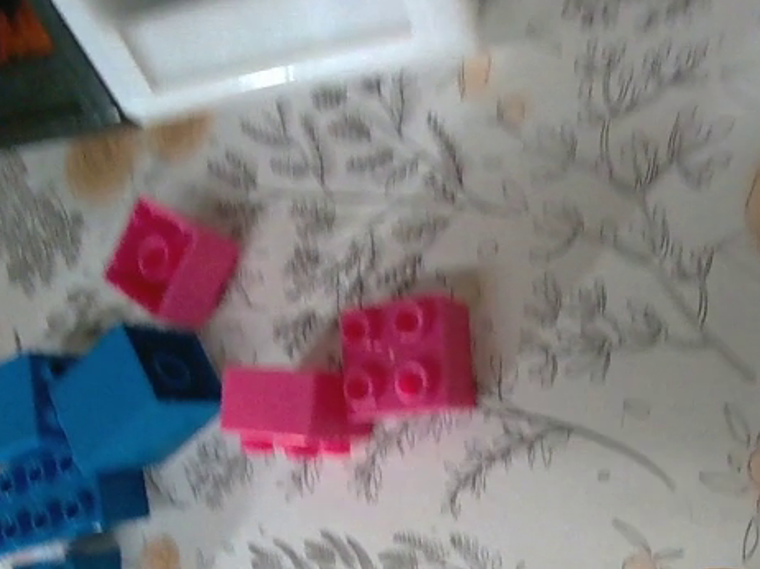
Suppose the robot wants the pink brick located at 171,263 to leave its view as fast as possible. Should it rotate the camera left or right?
right

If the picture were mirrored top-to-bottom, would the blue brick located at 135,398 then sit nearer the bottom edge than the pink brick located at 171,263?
no

